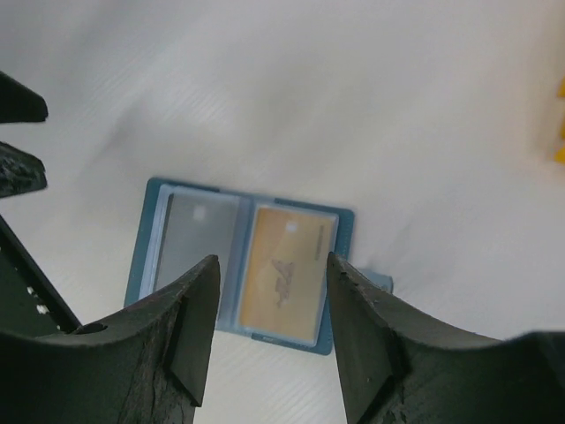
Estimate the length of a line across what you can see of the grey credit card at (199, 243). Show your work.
True span: about 5.3 cm
Edges: (162, 237), (230, 249)
Apparent span = sqrt((230 - 162)^2 + (249 - 237)^2) = 69 px
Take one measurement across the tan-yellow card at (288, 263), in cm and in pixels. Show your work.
True span: about 9.0 cm
Edges: (276, 333), (298, 209)
Apparent span = sqrt((298 - 276)^2 + (333 - 209)^2) = 126 px
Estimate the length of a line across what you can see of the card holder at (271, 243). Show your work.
True span: about 10.1 cm
Edges: (227, 331), (251, 194)
Apparent span = sqrt((251 - 227)^2 + (331 - 194)^2) = 139 px
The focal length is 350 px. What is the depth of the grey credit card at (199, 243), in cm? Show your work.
Distance = focal length * true span / apparent span = 350 * 5.3 / 69 = 26.9 cm
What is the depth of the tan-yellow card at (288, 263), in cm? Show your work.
Distance = focal length * true span / apparent span = 350 * 9.0 / 126 = 25.0 cm
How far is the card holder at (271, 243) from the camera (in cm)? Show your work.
Distance = focal length * true span / apparent span = 350 * 10.1 / 139 = 25.4 cm
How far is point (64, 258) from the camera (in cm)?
27.5
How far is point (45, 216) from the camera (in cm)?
27.9
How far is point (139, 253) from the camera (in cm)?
26.4
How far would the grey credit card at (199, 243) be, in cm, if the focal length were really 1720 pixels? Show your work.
Distance = focal length * true span / apparent span = 1720 * 5.3 / 69 = 132.1 cm
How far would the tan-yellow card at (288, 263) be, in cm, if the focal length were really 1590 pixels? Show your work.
Distance = focal length * true span / apparent span = 1590 * 9.0 / 126 = 113.6 cm
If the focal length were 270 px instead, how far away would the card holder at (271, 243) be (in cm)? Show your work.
Distance = focal length * true span / apparent span = 270 * 10.1 / 139 = 19.6 cm
